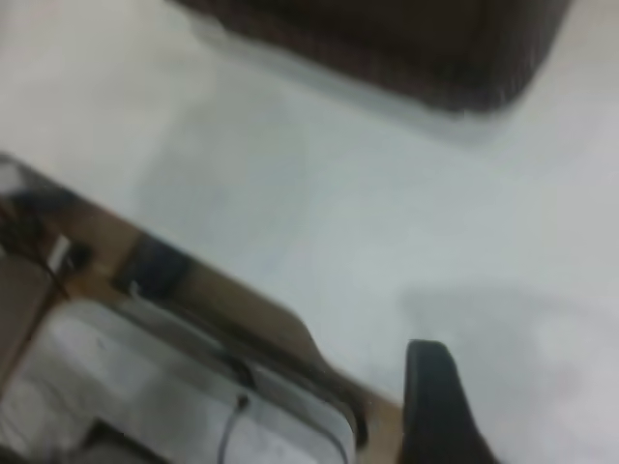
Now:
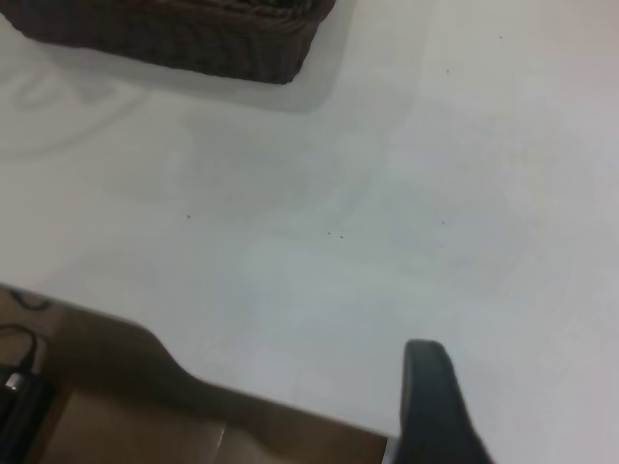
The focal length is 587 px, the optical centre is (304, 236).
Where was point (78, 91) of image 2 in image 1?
[270, 83]
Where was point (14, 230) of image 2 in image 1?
[207, 212]
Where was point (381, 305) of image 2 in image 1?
[509, 348]
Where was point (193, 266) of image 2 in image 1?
[347, 275]
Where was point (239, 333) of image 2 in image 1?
[377, 343]
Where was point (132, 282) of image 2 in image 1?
[295, 278]
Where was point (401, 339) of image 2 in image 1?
[521, 383]
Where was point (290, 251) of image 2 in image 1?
[435, 279]
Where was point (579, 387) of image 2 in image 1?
out of view
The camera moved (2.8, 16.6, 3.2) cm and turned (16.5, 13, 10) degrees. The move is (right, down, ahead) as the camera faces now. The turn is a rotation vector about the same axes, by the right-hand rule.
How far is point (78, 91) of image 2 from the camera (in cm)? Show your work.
Match in image 1: (270, 83)
Lens distortion: small
Corrected for the turn = (270, 83) rotated by (-16.5, -13, -10) degrees = (123, 273)
Parallax in y = 273 - 91 = 182 px
Pixels from centre = 273 - 236 = 37 px
Depth = (focal length × move down - pixels from centre × move ahead) / parallax = (587 × 16.6 - 37 × 3.2) / 182 = (9744.2 - 118.4) / 182 = 9625.8 / 182 = 52.9 cm
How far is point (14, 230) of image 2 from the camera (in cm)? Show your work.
Match in image 1: (207, 212)
Lens distortion: small
Corrected for the turn = (207, 212) rotated by (-16.5, -13, -10) degrees = (68, 420)
Parallax in y = 420 - 230 = 190 px
Pixels from centre = 420 - 236 = 184 px
Depth = (focal length × move down - pixels from centre × move ahead) / parallax = (587 × 16.6 - 184 × 3.2) / 190 = (9744.2 - 588.8) / 190 = 9155.4 / 190 = 48.2 cm
